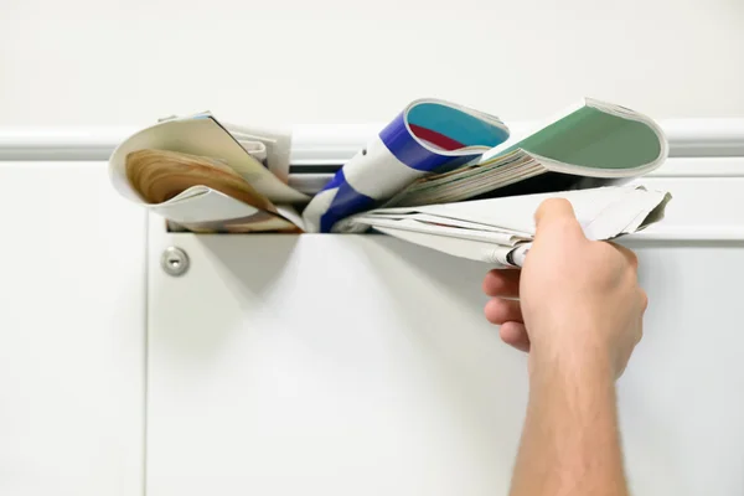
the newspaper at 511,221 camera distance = 549mm
